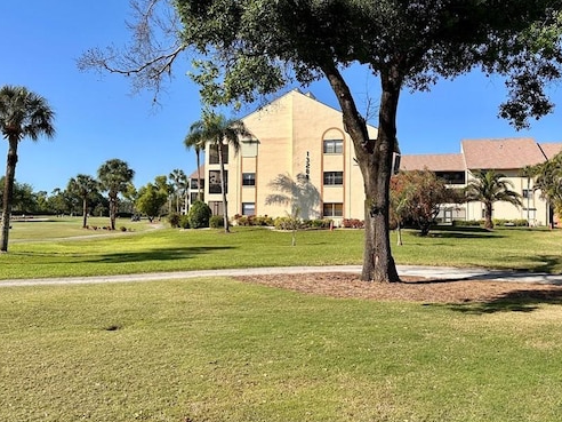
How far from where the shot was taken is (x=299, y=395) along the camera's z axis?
17.9 ft

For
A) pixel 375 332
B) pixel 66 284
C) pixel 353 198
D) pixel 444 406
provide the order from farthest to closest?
1. pixel 353 198
2. pixel 66 284
3. pixel 375 332
4. pixel 444 406

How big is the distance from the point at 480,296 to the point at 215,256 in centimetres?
1362

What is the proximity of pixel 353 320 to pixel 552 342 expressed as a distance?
3210 mm

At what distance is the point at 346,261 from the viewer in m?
20.4

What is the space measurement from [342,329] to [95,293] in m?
7.06

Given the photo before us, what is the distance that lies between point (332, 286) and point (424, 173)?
89.1 feet

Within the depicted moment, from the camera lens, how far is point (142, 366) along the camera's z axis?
6480mm

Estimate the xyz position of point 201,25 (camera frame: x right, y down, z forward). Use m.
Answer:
(-1.67, -3.92, 10.81)

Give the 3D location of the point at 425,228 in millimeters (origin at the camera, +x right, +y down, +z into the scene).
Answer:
(11038, 1302, 38680)

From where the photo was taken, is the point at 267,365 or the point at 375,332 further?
the point at 375,332

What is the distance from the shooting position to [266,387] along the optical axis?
18.8 ft

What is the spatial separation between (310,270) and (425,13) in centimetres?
951

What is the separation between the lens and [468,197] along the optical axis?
4812 centimetres

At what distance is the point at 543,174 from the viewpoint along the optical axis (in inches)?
1903

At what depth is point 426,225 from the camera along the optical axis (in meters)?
38.5

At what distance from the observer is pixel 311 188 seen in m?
50.8

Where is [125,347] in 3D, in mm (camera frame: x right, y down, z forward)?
(-2190, 1911, 7434)

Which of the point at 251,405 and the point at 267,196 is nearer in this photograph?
the point at 251,405

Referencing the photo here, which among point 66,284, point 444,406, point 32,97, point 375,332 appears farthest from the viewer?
point 32,97

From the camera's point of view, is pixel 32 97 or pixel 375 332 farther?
pixel 32 97

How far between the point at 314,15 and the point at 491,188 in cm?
4223

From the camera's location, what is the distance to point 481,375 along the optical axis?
19.7 feet
